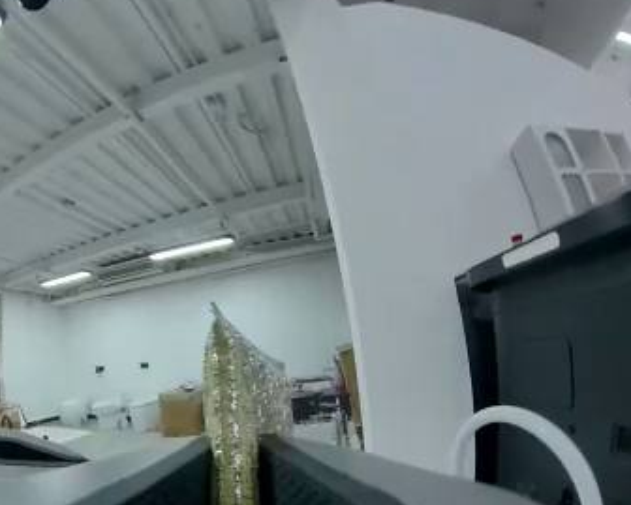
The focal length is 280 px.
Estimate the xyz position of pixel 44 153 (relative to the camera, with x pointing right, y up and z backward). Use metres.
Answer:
(-1.964, 0.868, -1.515)

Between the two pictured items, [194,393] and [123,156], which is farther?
[194,393]

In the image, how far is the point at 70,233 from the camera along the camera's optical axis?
279.1 centimetres

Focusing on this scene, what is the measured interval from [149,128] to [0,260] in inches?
141.40

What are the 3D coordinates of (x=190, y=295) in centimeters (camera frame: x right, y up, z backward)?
(-193.5, -65.2, -410.9)

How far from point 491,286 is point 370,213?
313 millimetres

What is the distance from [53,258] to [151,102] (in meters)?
3.435

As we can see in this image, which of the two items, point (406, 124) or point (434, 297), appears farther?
point (406, 124)

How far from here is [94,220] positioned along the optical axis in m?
2.728

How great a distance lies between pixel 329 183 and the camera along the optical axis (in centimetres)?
74.7

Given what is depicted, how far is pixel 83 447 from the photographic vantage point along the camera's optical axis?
155.4 centimetres

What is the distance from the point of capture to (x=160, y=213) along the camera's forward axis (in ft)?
10.017

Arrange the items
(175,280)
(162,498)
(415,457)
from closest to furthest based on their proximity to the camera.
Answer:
(162,498) → (415,457) → (175,280)

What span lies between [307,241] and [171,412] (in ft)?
10.478

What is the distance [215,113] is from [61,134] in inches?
46.48

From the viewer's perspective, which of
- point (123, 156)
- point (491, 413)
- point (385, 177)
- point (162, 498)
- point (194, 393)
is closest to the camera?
point (162, 498)

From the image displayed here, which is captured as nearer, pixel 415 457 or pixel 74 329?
pixel 415 457

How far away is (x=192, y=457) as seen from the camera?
0.232 feet

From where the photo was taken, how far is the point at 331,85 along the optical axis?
2.756 feet

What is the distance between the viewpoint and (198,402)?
132.82 inches

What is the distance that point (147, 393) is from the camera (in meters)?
3.650

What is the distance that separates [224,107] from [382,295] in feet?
6.218

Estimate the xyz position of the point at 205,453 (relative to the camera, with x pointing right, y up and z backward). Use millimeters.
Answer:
(-35, -69, -77)
